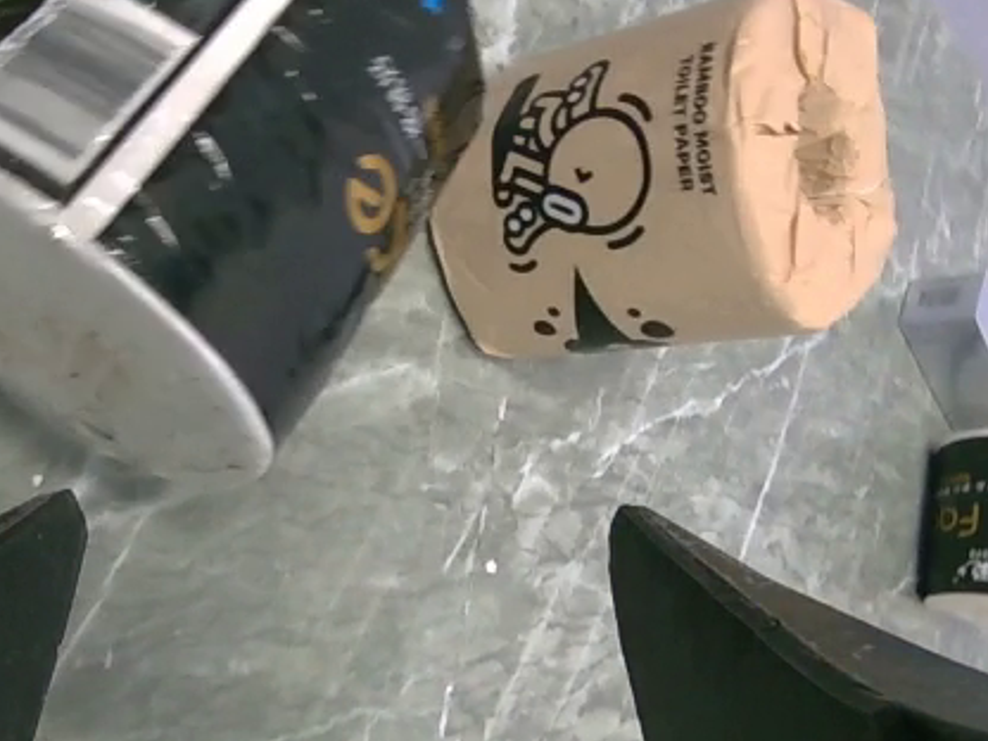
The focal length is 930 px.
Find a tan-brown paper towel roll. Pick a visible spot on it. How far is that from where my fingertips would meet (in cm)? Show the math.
Where the fingertips would meet: at (339, 522), depth ≈ 14.9 cm
Tan-brown paper towel roll: at (673, 179), depth ≈ 24.5 cm
Ahead = object depth - fingertip depth = 24.5 - 14.9 = 9.6 cm
Right of the fingertips ≈ 8.4 cm
Down from the fingertips ≈ -7.9 cm
Straight-line distance = √(ahead² + right² + down²) = √(9.6² + 8.4² + (-7.9)²) = 15.0 cm
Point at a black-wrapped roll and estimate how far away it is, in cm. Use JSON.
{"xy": [150, 174], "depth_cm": 14.3}
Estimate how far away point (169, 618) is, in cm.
25.1
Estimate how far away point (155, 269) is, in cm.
14.2
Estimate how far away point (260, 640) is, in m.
0.269
